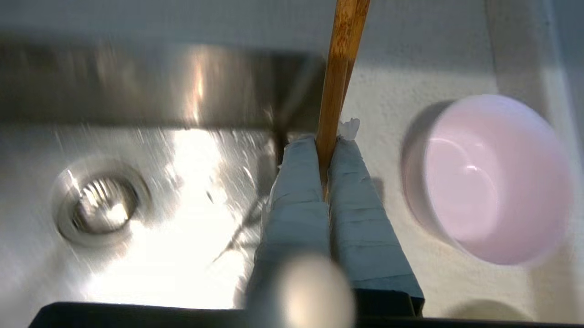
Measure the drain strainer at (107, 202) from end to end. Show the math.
Real size ~ 12.2 cm
Endpoints: (54, 202), (149, 202)
Size in pixels = 149 - 54 = 95 px
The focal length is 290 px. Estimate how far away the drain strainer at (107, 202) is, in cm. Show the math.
Distance from the camera = focal length * real size / size in pixels = 290 * 12.2 / 95 = 37.2 cm
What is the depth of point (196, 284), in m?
0.401
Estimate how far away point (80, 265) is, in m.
0.384
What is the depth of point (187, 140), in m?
0.431
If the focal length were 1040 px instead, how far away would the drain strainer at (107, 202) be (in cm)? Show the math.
Distance from the camera = focal length * real size / size in pixels = 1040 * 12.2 / 95 = 133.6 cm
